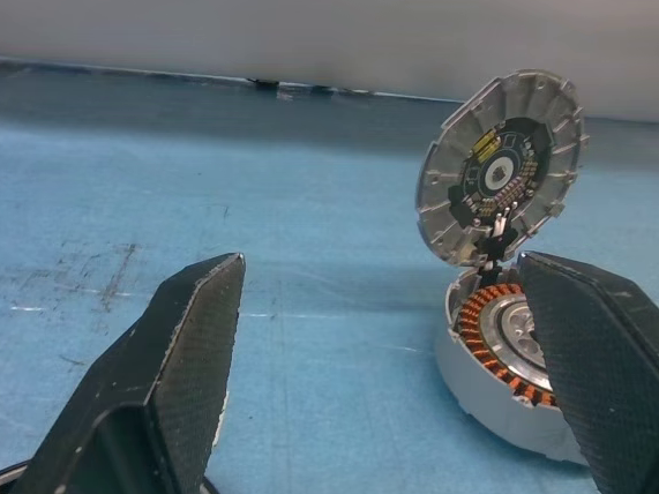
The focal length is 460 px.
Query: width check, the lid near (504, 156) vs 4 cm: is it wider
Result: yep
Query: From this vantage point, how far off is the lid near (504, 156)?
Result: roughly 21.2 cm
